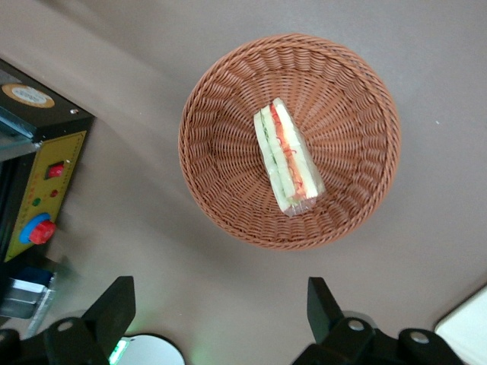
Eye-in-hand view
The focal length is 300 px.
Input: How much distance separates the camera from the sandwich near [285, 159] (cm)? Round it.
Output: 36 cm.
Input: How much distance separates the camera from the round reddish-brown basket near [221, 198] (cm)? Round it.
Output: 46 cm.
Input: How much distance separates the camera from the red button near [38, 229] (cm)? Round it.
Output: 47 cm.
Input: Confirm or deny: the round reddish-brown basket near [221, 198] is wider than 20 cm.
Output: Yes.
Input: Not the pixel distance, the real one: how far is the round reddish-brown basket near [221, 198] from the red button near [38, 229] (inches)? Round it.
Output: 12 in.
